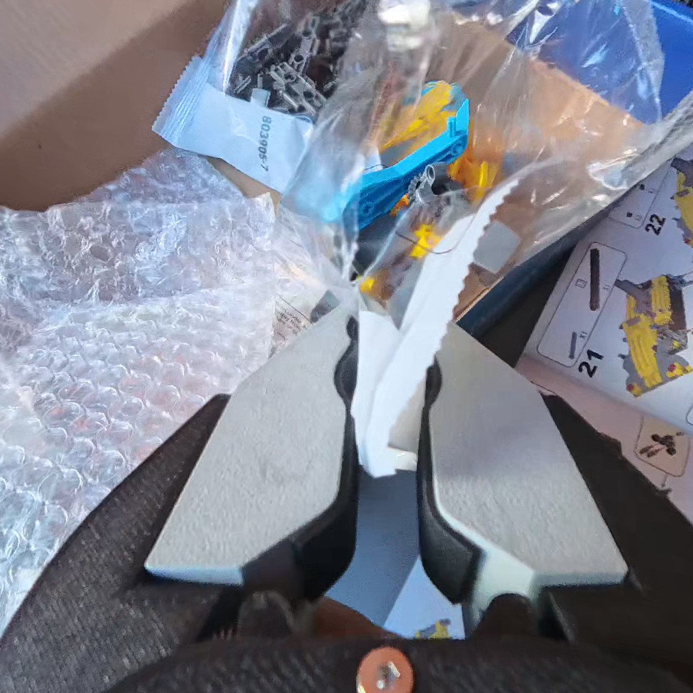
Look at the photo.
- distance camera the blue box at (x=620, y=48)
Measure in centimetres. Number only.
= 17.0
- Say how far the spot at (x=307, y=57) is from the blue box at (x=620, y=48). Measure in centimetres. Number only.
= 15.6
- Depth-wise, the spot at (x=307, y=57) or the spot at (x=215, y=401): which comes first?
= spot at (x=215, y=401)
